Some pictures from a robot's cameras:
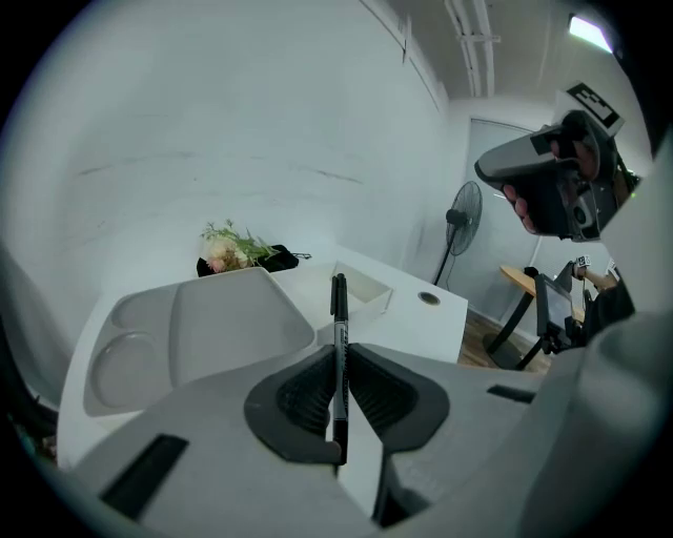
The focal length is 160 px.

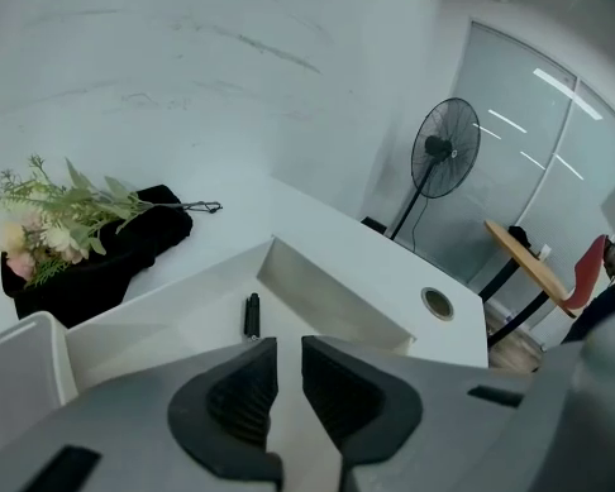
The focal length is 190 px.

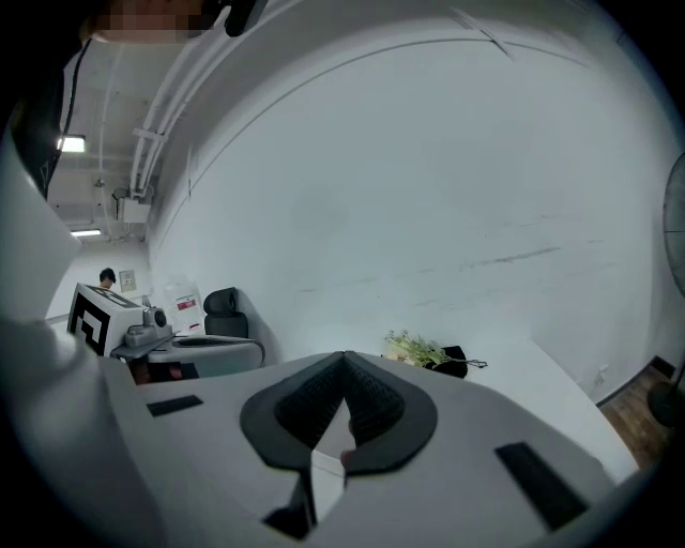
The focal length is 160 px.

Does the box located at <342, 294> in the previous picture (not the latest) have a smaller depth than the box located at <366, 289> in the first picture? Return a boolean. true
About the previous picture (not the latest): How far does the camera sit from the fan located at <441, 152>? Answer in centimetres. 126.2cm
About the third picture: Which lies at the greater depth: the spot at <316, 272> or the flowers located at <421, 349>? the spot at <316, 272>
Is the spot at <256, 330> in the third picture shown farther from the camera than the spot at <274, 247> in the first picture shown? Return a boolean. true
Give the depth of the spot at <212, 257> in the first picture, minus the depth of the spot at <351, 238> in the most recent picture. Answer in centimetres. -26.1cm
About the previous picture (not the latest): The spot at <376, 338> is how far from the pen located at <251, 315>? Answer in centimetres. 12.0cm
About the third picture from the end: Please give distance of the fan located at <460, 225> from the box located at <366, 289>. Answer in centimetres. 168.4cm
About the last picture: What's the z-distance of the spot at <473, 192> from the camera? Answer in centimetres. 40.7cm
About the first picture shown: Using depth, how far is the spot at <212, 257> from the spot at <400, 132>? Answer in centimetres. 121.2cm
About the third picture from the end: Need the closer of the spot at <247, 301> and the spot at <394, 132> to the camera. the spot at <247, 301>
